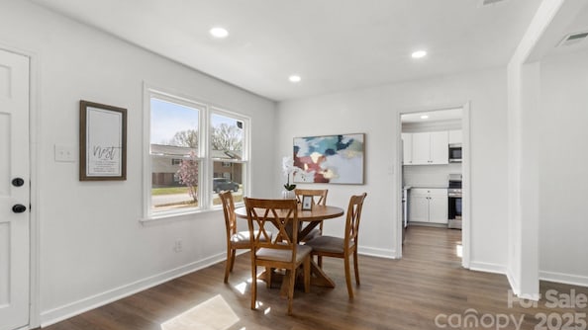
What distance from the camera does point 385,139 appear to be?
4378 mm

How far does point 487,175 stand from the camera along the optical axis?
12.2 feet

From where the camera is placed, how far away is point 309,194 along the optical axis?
405 centimetres

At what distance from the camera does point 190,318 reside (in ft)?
8.05

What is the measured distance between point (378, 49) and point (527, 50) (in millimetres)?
1267

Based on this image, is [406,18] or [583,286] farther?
[583,286]

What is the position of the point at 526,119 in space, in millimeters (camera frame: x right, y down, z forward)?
(2155, -426, 2851)

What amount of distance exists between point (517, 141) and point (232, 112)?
11.2ft

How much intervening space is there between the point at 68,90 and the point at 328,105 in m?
3.36

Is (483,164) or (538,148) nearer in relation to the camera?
(538,148)

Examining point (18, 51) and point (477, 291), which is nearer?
point (18, 51)

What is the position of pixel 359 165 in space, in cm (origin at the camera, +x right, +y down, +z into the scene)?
(98, 1, 454)

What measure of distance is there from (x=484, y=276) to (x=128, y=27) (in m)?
4.48

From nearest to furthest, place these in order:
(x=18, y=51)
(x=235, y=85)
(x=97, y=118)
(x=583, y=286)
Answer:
1. (x=18, y=51)
2. (x=97, y=118)
3. (x=583, y=286)
4. (x=235, y=85)

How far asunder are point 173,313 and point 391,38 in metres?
3.12

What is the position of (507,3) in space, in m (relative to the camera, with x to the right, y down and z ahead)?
(1.58, -1.20, 2.29)

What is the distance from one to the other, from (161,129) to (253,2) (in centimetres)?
182

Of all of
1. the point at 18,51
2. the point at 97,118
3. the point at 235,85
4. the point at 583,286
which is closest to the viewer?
the point at 18,51

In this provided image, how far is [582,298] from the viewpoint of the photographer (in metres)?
2.86

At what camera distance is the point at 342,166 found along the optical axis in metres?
4.67

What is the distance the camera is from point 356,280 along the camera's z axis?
126 inches

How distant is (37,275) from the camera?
2288 millimetres

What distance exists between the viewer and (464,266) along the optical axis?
3.78 metres
